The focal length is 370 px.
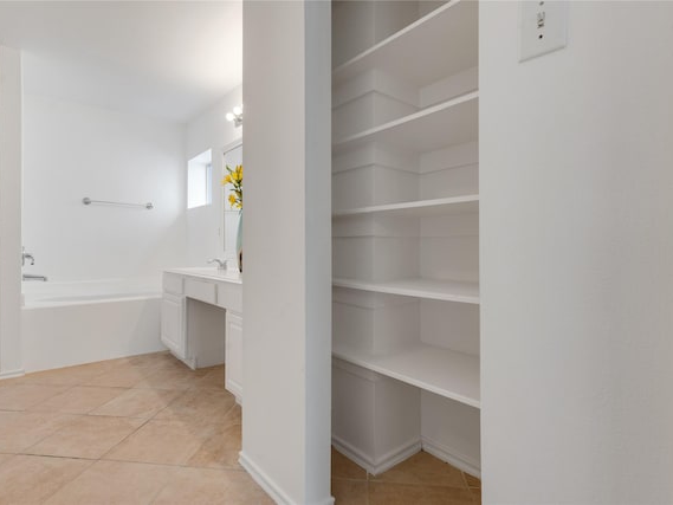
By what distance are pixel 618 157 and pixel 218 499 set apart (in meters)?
1.59

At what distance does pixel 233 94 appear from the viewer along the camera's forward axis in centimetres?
328

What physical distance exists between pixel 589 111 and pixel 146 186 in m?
4.18

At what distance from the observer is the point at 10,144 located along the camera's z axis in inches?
102

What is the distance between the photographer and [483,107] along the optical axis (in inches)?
35.1

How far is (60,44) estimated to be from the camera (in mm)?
2553

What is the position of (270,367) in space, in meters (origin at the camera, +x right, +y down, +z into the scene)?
(-0.26, 0.44, 1.40)

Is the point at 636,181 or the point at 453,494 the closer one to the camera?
the point at 636,181

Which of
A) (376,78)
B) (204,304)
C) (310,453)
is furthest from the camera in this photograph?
(204,304)

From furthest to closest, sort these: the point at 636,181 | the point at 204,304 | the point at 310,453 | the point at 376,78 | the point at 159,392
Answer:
the point at 204,304
the point at 159,392
the point at 376,78
the point at 310,453
the point at 636,181

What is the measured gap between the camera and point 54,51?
8.67 feet

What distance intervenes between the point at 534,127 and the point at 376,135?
2.24 ft

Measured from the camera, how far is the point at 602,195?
0.71 metres

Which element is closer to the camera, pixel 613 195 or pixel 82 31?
pixel 613 195

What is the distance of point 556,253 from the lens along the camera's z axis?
76 cm

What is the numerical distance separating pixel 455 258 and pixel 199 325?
2.02 meters

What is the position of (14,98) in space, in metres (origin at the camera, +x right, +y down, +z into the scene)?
(-2.32, -1.11, 2.59)

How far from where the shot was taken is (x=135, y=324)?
10.2 ft

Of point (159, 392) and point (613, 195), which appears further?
point (159, 392)

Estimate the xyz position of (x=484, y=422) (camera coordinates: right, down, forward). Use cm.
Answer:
(35, 41, 89)

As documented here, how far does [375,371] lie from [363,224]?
609 mm

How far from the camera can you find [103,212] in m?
3.74

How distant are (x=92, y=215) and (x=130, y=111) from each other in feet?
3.80
